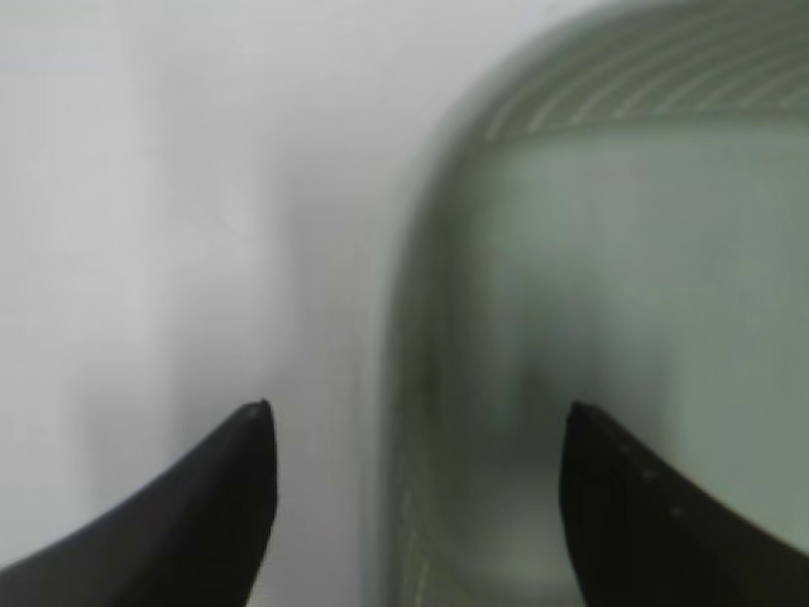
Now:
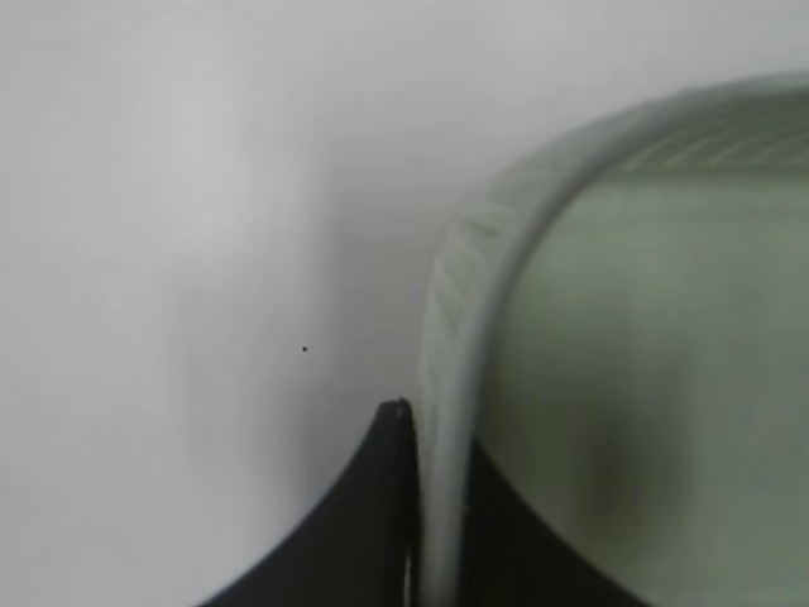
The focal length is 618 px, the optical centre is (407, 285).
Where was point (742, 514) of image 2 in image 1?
out of view
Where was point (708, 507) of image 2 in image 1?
out of view
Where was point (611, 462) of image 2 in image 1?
out of view
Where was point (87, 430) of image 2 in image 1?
out of view
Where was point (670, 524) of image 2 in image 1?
out of view
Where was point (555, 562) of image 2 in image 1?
on the gripper
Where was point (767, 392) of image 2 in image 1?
out of view
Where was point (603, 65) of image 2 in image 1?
out of view
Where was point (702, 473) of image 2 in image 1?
out of view
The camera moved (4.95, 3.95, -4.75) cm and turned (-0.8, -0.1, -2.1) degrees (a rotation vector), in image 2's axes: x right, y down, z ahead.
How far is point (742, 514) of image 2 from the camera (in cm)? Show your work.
In image 1: out of view, so can't triangulate
Estimated depth ≈ 19.9 cm
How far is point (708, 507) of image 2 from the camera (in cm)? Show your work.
In image 1: out of view, so can't triangulate
Estimated depth ≈ 19.7 cm
